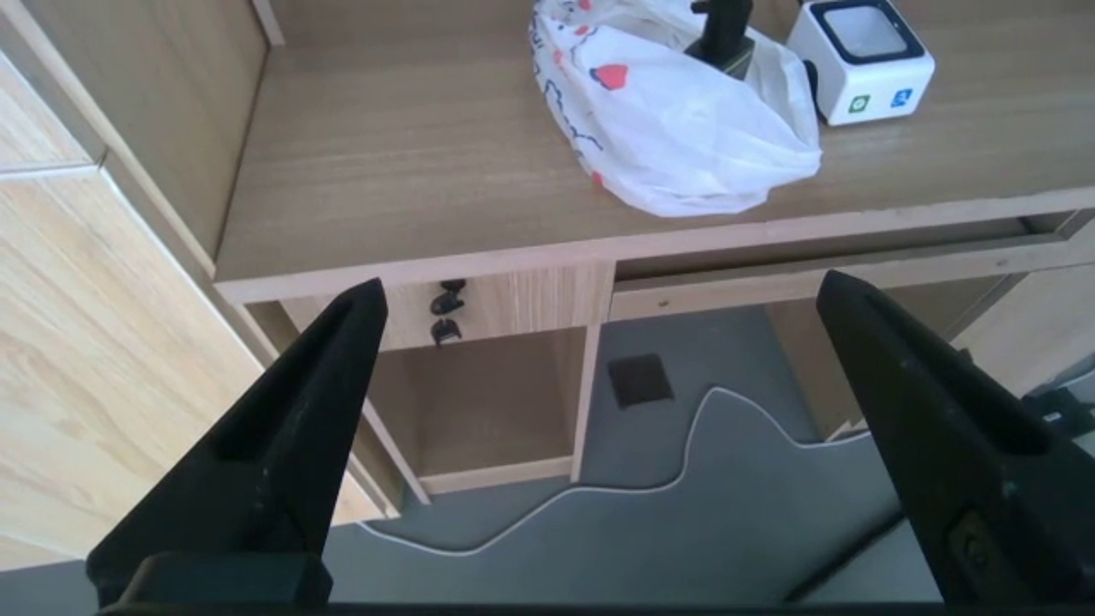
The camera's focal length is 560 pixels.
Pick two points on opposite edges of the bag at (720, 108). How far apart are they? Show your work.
Physical size ≈ 23.3 cm
Edges: (551, 108), (813, 108)
Size in pixels = 813 - 551 = 262 px
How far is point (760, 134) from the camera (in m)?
0.41
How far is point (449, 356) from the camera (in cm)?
103.9
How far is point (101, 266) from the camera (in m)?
0.40
